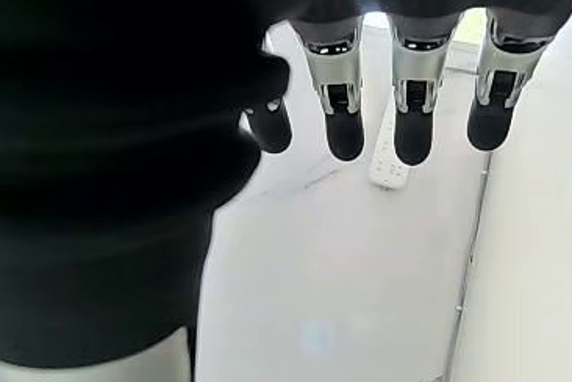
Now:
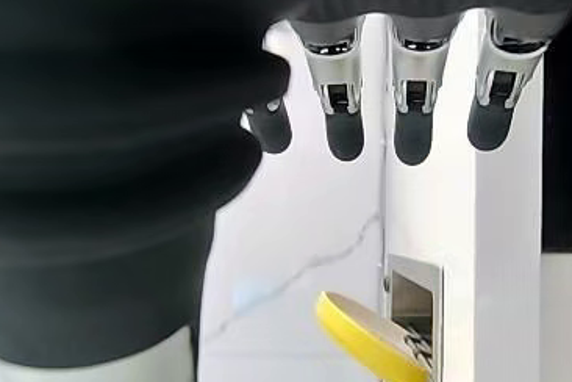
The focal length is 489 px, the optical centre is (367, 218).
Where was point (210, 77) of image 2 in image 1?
on the gripper
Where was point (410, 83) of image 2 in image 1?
on the gripper
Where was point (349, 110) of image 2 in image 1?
on the gripper
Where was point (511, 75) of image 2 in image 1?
on the gripper
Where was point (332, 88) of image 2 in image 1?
on the gripper
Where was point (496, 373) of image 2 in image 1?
out of view
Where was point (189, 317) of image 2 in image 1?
on the gripper
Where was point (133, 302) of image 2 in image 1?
on the gripper
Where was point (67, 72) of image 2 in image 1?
on the gripper
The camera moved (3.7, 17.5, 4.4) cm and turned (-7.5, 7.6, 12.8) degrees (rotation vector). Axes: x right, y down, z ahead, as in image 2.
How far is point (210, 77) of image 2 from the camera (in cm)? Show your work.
Same point in image 1: it moves with the camera, so can't triangulate
Depth by eye ~ 5.9 cm
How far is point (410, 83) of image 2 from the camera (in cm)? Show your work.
Same point in image 1: it moves with the camera, so can't triangulate
Depth by eye ~ 14.9 cm
